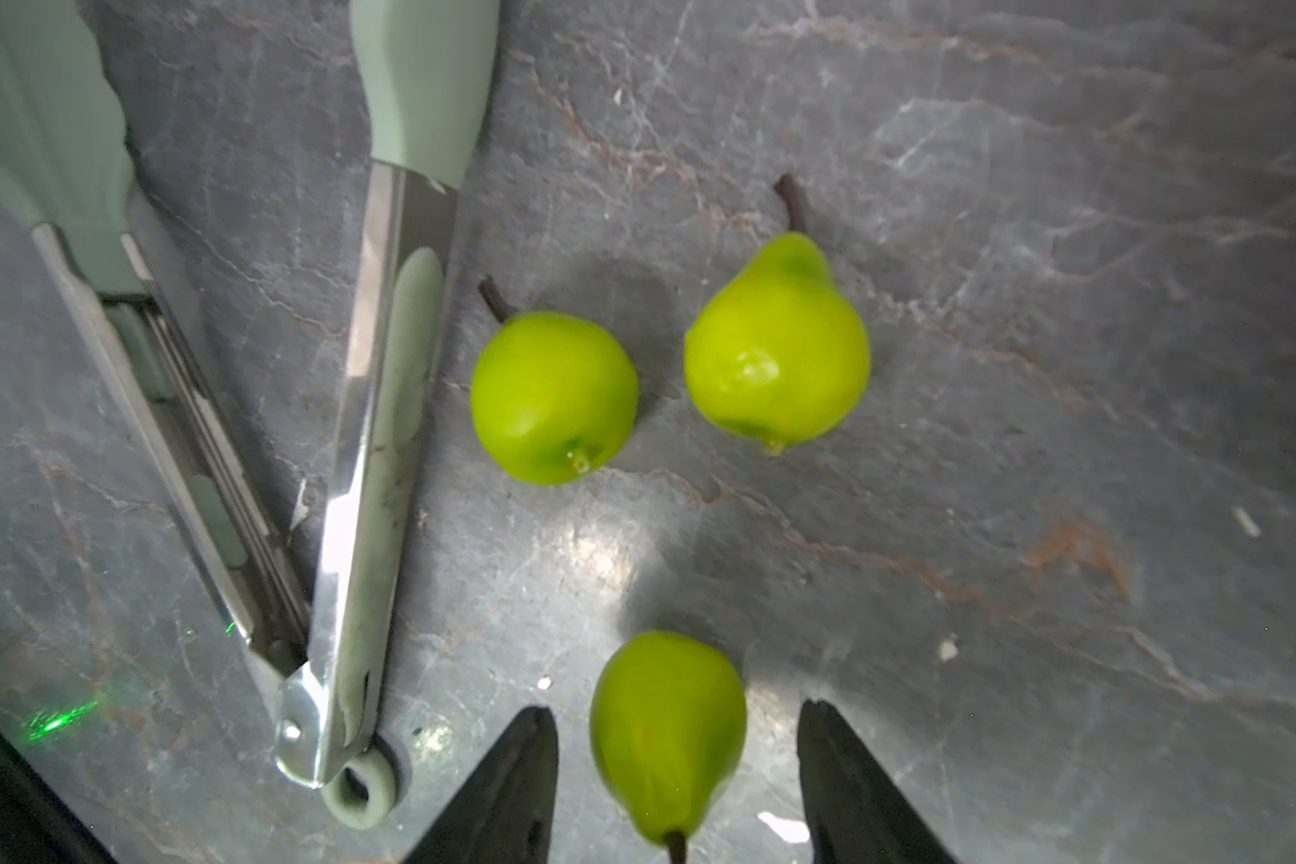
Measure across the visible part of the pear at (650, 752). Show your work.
Real size ~ 2.6 cm
Opposite edges: (590, 725), (723, 785)
Size in pixels = sqrt((723 - 590)**2 + (785 - 725)**2) = 146 px
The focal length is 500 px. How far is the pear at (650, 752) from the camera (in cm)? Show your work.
Distance from the camera = focal length * real size / size in pixels = 500 * 2.6 / 146 = 8.9 cm
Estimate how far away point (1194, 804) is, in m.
0.094
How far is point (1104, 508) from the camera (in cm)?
9.1
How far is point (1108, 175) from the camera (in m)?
0.085
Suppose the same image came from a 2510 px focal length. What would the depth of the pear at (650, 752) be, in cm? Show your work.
Distance from the camera = focal length * real size / size in pixels = 2510 * 2.6 / 146 = 44.7 cm
